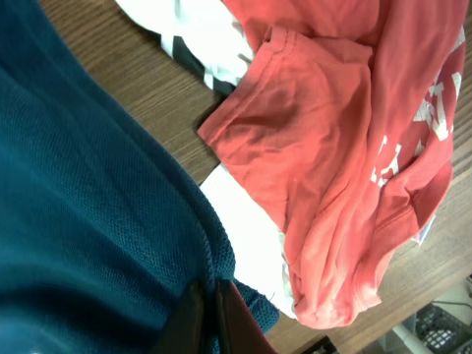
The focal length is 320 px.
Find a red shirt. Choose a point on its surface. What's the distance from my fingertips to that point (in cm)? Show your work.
Where the fingertips would meet: at (214, 293), depth ≈ 9.5 cm
Red shirt: at (320, 134), depth ≈ 21.3 cm
Ahead = object depth - fingertip depth = 21.3 - 9.5 = 11.8 cm
Right of the fingertips ≈ 7.0 cm
Down from the fingertips ≈ -6.3 cm
Straight-line distance = √(ahead² + right² + down²) = √(11.8² + 7.0² + (-6.3)²) = 15.1 cm
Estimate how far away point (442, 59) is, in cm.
21.0
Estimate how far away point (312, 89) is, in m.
0.195
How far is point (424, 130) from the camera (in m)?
0.237
